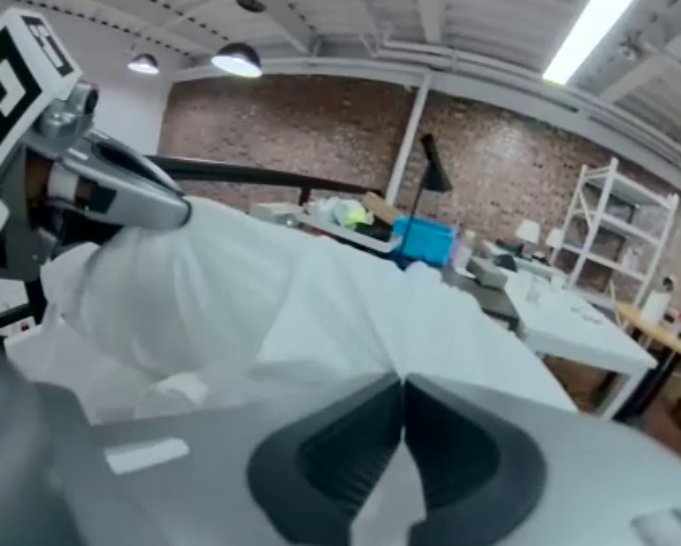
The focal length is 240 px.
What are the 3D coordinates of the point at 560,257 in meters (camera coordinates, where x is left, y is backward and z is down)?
(-2.528, -2.083, -0.148)

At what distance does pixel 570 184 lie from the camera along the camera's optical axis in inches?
73.47

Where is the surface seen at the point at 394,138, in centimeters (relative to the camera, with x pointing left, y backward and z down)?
(-60.6, -269.5, -167.0)

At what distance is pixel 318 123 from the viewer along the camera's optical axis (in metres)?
3.086

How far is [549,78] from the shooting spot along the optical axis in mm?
1128

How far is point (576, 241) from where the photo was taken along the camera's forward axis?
1953mm

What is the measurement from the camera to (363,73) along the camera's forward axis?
2.622m

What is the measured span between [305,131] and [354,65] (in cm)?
111.5

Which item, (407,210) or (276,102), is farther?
(276,102)

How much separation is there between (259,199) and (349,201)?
3.285 meters

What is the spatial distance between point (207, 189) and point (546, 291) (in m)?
5.139

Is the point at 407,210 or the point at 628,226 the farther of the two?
the point at 407,210

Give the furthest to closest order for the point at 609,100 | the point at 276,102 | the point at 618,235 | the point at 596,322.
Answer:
the point at 276,102, the point at 618,235, the point at 609,100, the point at 596,322

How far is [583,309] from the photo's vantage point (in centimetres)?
76.1

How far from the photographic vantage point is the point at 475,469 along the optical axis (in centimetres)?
5.3

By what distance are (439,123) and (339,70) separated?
1610 millimetres

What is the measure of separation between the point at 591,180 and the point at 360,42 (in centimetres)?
347.5

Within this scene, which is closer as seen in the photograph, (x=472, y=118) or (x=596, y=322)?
(x=596, y=322)

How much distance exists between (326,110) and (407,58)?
128.8cm

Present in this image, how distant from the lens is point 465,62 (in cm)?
177.3

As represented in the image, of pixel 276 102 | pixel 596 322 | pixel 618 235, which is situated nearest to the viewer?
pixel 596 322

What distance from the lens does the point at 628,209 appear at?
1538 mm

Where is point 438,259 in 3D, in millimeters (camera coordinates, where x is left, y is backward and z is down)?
(-444, -1050, -61)
